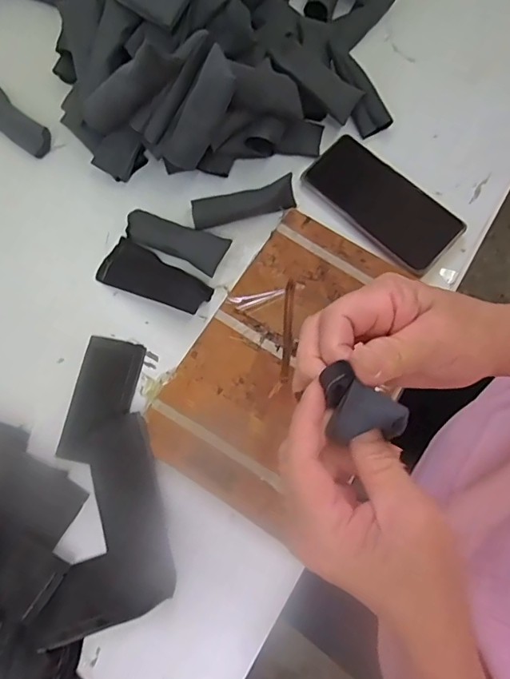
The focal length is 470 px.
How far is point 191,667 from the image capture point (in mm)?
383

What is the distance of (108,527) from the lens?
0.412 metres

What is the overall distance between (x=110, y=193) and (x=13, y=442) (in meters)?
0.265

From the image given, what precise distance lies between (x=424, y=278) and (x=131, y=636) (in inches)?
16.19

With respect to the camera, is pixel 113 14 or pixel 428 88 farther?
pixel 428 88

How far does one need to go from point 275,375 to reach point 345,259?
0.449 ft

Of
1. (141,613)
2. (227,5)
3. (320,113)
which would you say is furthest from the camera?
(320,113)

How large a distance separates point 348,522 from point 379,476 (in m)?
0.028

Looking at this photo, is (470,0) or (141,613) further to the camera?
(470,0)

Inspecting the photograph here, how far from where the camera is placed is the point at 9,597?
1.244 ft

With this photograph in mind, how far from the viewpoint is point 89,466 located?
0.426 meters

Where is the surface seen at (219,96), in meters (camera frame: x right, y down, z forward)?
(-0.029, -0.202, 0.390)

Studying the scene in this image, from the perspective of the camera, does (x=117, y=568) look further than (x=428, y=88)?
No

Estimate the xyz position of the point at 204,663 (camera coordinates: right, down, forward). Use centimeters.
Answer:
(-4.1, 26.3, 38.1)

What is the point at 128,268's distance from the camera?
1.547ft

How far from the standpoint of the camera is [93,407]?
0.433 meters

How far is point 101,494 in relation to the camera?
1.375ft

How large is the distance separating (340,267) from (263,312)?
0.295 feet

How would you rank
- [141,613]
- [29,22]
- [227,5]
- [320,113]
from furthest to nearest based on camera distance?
[29,22] → [320,113] → [227,5] → [141,613]

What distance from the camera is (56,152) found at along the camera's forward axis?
513mm

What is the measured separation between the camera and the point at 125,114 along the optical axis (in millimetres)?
440

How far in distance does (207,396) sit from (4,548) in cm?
20.6

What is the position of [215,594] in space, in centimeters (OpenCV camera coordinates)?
(-3.3, 21.3, 39.1)
